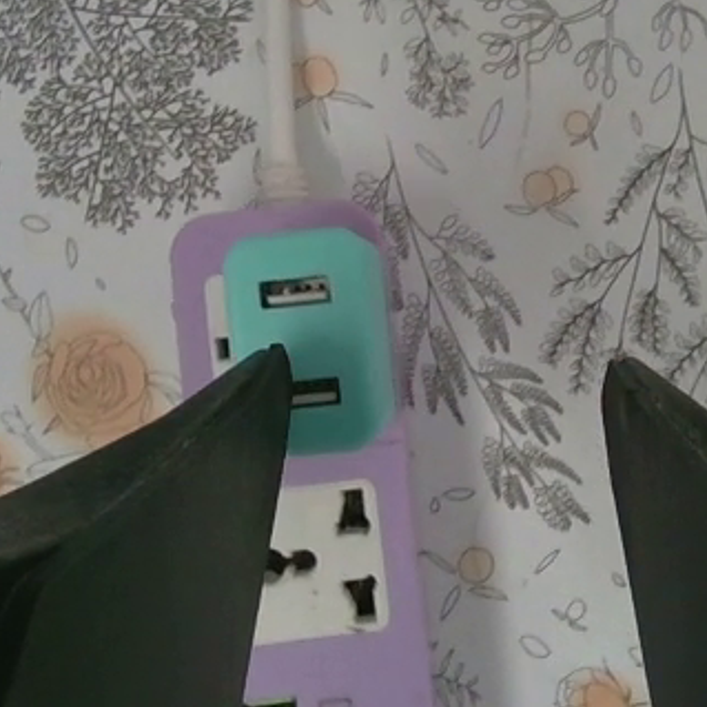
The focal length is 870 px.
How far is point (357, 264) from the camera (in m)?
0.155
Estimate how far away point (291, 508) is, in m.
0.195
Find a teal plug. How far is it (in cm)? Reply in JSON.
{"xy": [306, 337], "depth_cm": 15.3}
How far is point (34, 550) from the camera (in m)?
0.064
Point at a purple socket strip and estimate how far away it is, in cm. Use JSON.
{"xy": [311, 583], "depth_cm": 19.4}
